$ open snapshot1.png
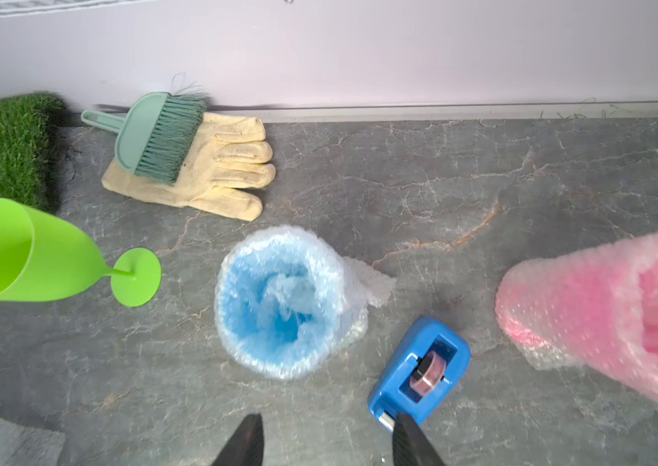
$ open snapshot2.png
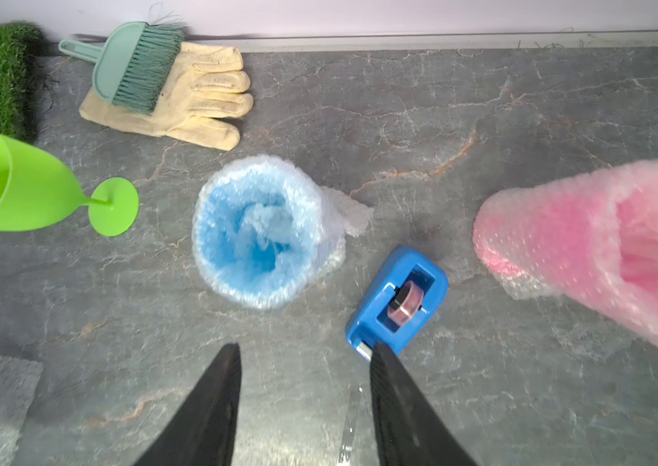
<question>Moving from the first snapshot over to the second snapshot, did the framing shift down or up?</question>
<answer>Down.</answer>
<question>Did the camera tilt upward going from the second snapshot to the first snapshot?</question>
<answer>Yes.</answer>
